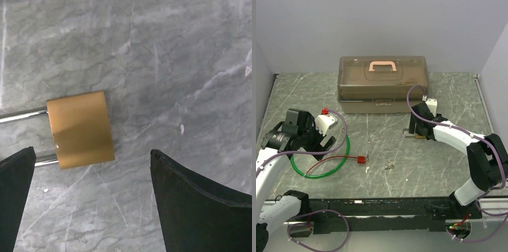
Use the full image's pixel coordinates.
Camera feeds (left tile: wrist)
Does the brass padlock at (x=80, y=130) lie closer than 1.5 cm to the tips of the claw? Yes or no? No.
